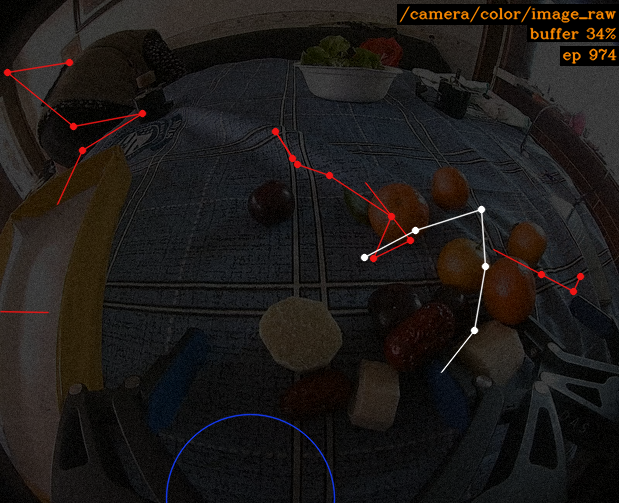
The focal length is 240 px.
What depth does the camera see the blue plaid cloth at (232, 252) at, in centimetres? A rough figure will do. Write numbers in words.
fourteen centimetres
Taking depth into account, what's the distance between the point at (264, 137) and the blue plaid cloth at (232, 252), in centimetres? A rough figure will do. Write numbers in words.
twelve centimetres
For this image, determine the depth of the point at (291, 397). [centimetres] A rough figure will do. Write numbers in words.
eight centimetres
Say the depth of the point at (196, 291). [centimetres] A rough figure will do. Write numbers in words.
twelve centimetres
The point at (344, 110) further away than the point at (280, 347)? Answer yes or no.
yes
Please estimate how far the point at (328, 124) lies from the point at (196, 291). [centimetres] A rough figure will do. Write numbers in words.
twenty-one centimetres
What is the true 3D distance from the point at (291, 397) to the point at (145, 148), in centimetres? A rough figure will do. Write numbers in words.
thirty-one centimetres
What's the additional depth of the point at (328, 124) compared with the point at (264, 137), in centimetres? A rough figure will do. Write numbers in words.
three centimetres
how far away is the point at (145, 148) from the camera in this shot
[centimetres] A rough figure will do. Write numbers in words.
twenty-two centimetres
